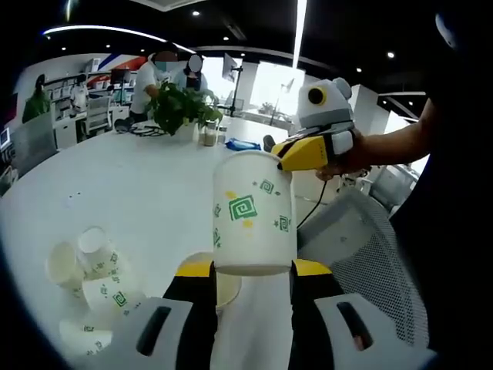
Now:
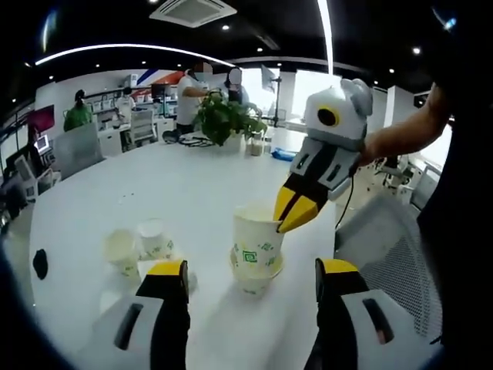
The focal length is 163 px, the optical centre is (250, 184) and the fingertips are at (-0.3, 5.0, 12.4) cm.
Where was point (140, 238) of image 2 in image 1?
[82, 253]
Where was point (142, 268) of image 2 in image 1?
[87, 289]
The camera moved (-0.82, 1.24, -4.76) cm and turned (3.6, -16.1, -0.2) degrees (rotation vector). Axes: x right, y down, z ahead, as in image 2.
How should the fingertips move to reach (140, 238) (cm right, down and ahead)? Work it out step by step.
Match in image 1: (82, 253)
Lens distortion: too large to triangulate
Depth ≈ 20.9 cm
Right of the camera ≈ -17.7 cm
Down from the camera ≈ 8.7 cm
Offset = (right, down, depth) − fingertips = (-17.7, 8.7, 20.9) − (-0.3, 5.0, 12.4) = (-17.4, 3.7, 8.5) cm
Would closing now pinch that exact spot? no
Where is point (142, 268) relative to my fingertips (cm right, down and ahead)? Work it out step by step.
Match in image 1: (87, 289)
Lens distortion: too large to triangulate
Depth ≈ 17.2 cm
Right of the camera ≈ -15.5 cm
Down from the camera ≈ 12.1 cm
Offset = (right, down, depth) − fingertips = (-15.5, 12.1, 17.2) − (-0.3, 5.0, 12.4) = (-15.2, 7.1, 4.8) cm
Would closing now pinch that exact spot? no
